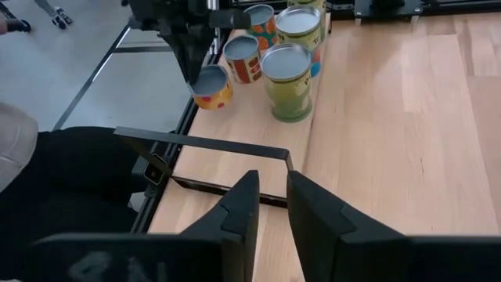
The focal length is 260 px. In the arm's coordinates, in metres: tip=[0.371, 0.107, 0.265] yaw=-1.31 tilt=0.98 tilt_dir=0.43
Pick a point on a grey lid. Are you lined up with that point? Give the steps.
Grey lid: pixel (286, 59)
Where the gripper would land if lowered straight down: (309, 272)
Gap right in the picture ~ 0.005 m, after correcting for the viewing angle (in raw pixels, the point is left of the landing spot)
Gap up in the picture ~ 0.233 m
Picture right, in the arm's axes = (cos(yaw), sin(yaw)) = (cos(-1.31), sin(-1.31)) = (0.258, -0.966)
Picture up, in the arm's axes = (-sin(yaw), cos(yaw)) = (0.966, 0.258)
Move = gap right * picture right + gap up * picture up = 0.005 * (0.258, -0.966) + 0.233 * (0.966, 0.258) = (0.226, 0.055) m
Target = tip + move = (0.371, 0.107) + (0.226, 0.055) = (0.597, 0.162) m
Length of the move = sqrt(0.226**2 + 0.055**2) = 0.233 m
Lined up (within 0.02 m)? 0.233 >= 0.02, so no
